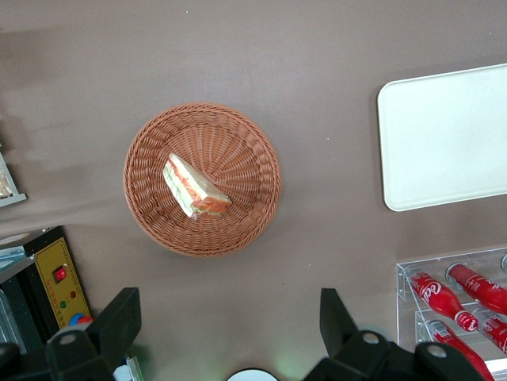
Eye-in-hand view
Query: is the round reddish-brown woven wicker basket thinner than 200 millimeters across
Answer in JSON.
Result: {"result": false}
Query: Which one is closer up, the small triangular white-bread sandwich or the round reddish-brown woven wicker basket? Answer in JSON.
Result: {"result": "small triangular white-bread sandwich"}
